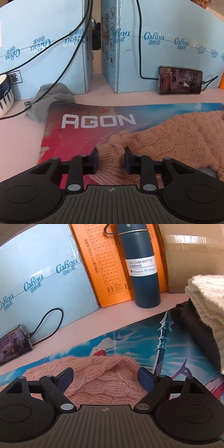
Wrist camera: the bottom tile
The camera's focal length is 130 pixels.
the dark garment @ <200, 334> depth (from camera): 152 mm.
depth of the blue vacuum bottle @ <141, 268>: 230 mm.
sensor-to-spot at pixel <197, 253> distance: 213 mm.
range the dark garment @ <200, 334> to the blue vacuum bottle @ <141, 268>: 166 mm.
the spot at pixel <85, 269>–the spot at pixel <165, 323> distance: 219 mm.
d(the spot at pixel <31, 364>, the spot at pixel <184, 391>): 281 mm.
farther of the spot at pixel <131, 368> and the spot at pixel <31, 364>: The spot at pixel <31, 364>.
the spot at pixel <27, 277> to the spot at pixel <197, 253> straight line: 408 mm.
